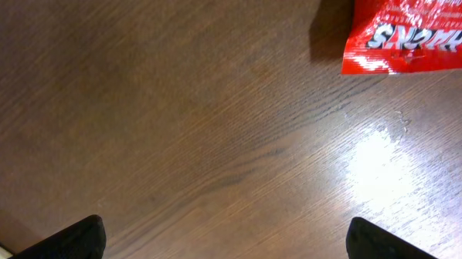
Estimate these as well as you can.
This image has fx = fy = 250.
[INFO] fingertips to the red snack packet: 0.214 metres
